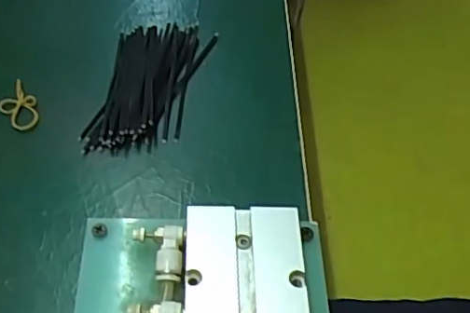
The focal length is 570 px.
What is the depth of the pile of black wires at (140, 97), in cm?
36.3
